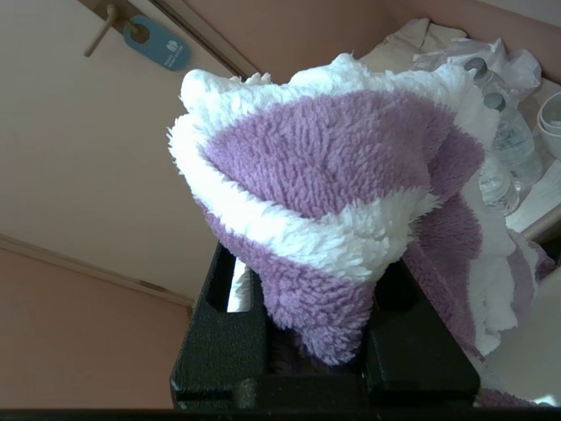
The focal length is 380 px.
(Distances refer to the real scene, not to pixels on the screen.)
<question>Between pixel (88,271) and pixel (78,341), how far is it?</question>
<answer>Between pixel (78,341) and pixel (88,271), the distance is 1.0 feet.</answer>
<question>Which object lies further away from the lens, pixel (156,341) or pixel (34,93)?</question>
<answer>Between pixel (156,341) and pixel (34,93), the more distant from the lens is pixel (156,341).</answer>
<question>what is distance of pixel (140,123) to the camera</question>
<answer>In this image, the depth of pixel (140,123) is roughly 3.8 feet.</answer>
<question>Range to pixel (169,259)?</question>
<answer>The camera's distance to pixel (169,259) comes out to 5.2 feet.</answer>
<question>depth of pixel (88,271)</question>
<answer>The range from the camera to pixel (88,271) is 4.9 feet.</answer>
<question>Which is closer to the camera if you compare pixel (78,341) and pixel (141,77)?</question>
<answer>Between pixel (78,341) and pixel (141,77), the one closer to the camera is pixel (141,77).</answer>
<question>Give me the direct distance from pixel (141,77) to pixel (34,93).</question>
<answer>The 3D distance between pixel (141,77) and pixel (34,93) comes to 1.0 feet.</answer>
